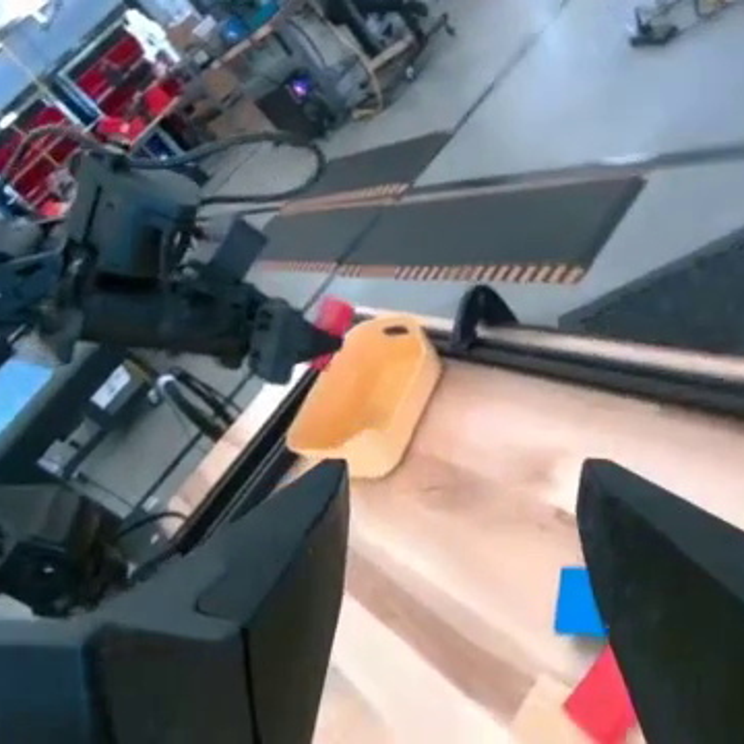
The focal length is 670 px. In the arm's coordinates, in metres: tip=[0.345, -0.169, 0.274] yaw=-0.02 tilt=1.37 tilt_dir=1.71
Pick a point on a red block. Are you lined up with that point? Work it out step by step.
Red block: pixel (598, 705)
Spot straight below the gripper: below the image
Error right in the image ≈ -0.085 m
Error up in the image ≈ 0.103 m
Image right, in the arm's axes = (cos(yaw), sin(yaw)) = (cos(-0.02), sin(-0.02)) = (1.000, -0.020)
Image up, in the arm's axes = (-sin(yaw), cos(yaw)) = (0.020, 1.000)
Move = error right * image right + error up * image up = -0.085 * (1.000, -0.020) + 0.103 * (0.020, 1.000) = (-0.083, 0.105) m
Target = tip + move = (0.345, -0.169) + (-0.083, 0.105) = (0.262, -0.064) m
Length of the move = sqrt((-0.083)^2 + 0.105^2) = 0.134 m
Lined up (within 0.02 m)? 0.134 >= 0.02, so no
